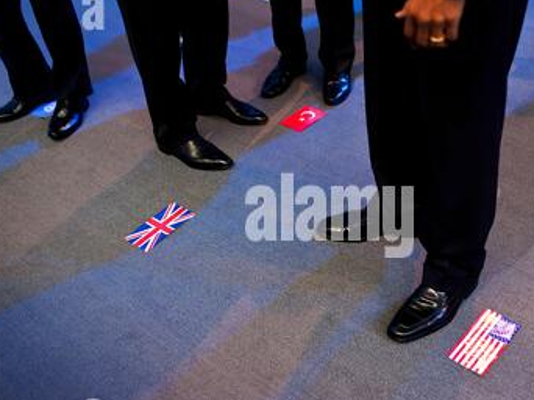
**Report the depth value at the american flag sticker at (484, 342).**
1.83 metres.

**Compute the norm of the vector from the british union jack flag at (160, 227) to the american flag sticker at (484, 342).**
1.08 metres.

**I'd like the distance from the camera to the british union jack flag at (160, 227).**
2.21 metres.

**Could you estimate how far the point at (189, 188) is from the camera?**
2.36 metres.

**Estimate depth: the point at (281, 222).**
2.21 metres.

**What is the Euclidean distance between the point at (448, 241) and the point at (309, 239)?**
0.55 metres.

**The point at (309, 239) — depth?**
2.15 metres.

**What's the z-distance of the point at (448, 241) from the camera?**
1.74 metres.

